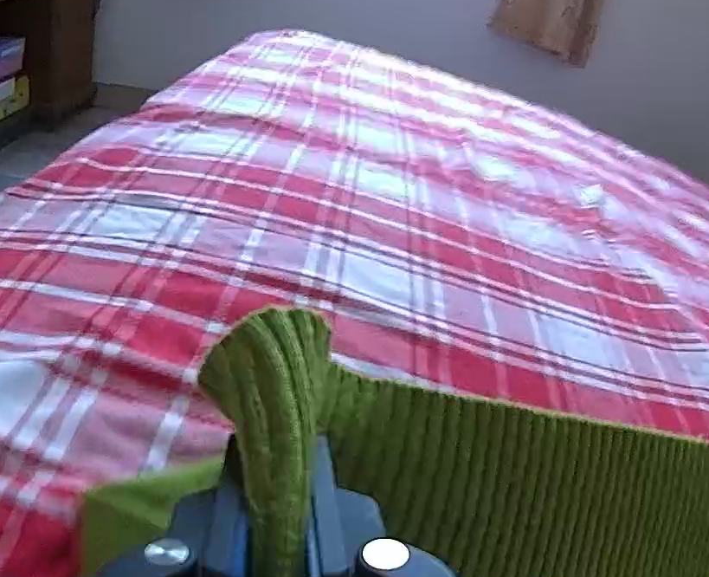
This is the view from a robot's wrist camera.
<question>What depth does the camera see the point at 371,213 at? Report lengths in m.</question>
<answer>0.418 meters.</answer>
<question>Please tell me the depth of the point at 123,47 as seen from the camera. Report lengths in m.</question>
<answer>1.844 meters.</answer>
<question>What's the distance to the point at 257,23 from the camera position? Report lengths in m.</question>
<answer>1.819 meters.</answer>
